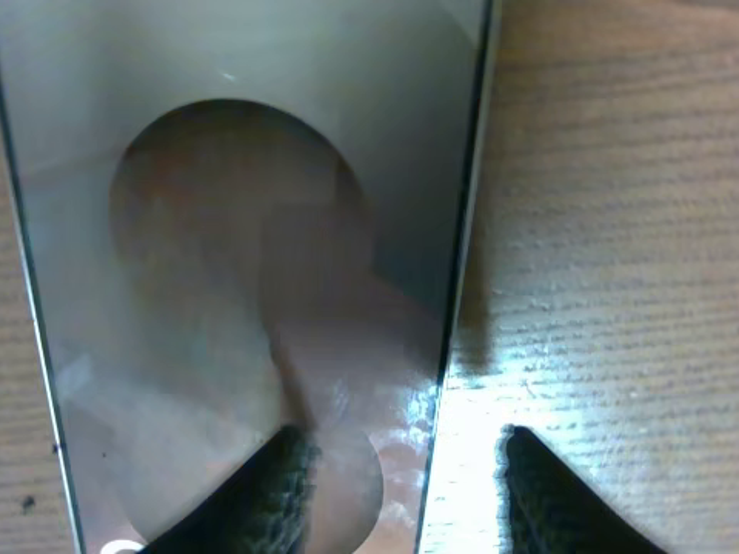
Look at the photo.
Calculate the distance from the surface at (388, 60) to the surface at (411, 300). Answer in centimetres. That's roughly 4.5 cm.
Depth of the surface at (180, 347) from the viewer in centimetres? The depth is 10.6 cm.
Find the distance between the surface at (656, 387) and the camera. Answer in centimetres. About 10.9 cm from the camera.
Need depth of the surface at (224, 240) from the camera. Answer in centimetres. 9.8 cm from the camera.
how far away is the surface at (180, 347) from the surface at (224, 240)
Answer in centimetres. Looks like 2.6 cm.
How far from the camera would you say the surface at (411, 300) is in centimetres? The surface at (411, 300) sits about 10.2 cm away.
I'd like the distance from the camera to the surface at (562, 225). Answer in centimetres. It's 9.7 cm away.
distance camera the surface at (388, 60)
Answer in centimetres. Somewhere near 8.6 cm.
